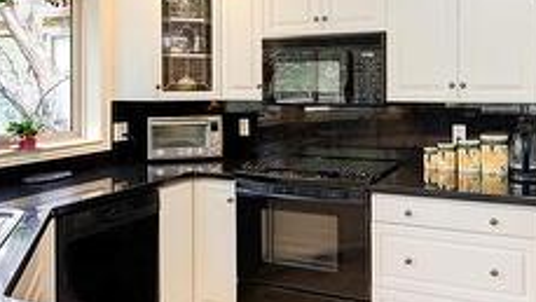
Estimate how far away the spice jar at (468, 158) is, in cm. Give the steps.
Edges: (469, 140), (468, 182)
Actual span ≈ 22.0 cm
Apparent span = sqrt((469 - 468)^2 + (182 - 140)^2) = 42 px
Focal length ≈ 520 px
Depth = focal length * actual span / apparent span = 520 * 22.0 / 42 = 272.4 cm
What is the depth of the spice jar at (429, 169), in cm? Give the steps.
Edges: (430, 146), (430, 187)
Actual span ≈ 21.4 cm
Apparent span = 187 - 146 = 41 px
Depth = focal length * actual span / apparent span = 520 * 21.4 / 41 = 271.4 cm
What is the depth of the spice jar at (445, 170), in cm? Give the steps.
Edges: (447, 143), (445, 191)
Actual span ≈ 25.3 cm
Apparent span = sqrt((447 - 445)^2 + (191 - 143)^2) = 48 px
Depth = focal length * actual span / apparent span = 520 * 25.3 / 48 = 274.1 cm
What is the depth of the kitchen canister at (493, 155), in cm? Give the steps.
Edges: (495, 134), (496, 175)
Actual span ≈ 21.0 cm
Apparent span = sqrt((496 - 495)^2 + (175 - 134)^2) = 41 px
Depth = focal length * actual span / apparent span = 520 * 21.0 / 41 = 266.3 cm
